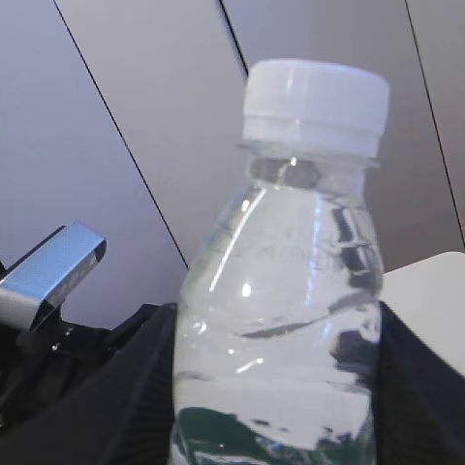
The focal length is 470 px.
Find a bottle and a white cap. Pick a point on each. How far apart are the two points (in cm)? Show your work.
Bottle: at (277, 336), depth ≈ 9.4 cm
White cap: at (305, 106), depth ≈ 9.8 cm
Gap in the image plane ≈ 4.7 cm
Depth gap = 9.8 - 9.4 = 0.4 cm
Straight-line distance = sqrt(gap in the image plane^2 + depth gap^2) = sqrt(4.7^2 + 0.4^2) = 4.7 cm
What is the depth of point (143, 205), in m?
1.361
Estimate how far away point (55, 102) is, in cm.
123.0
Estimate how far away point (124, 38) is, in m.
1.176
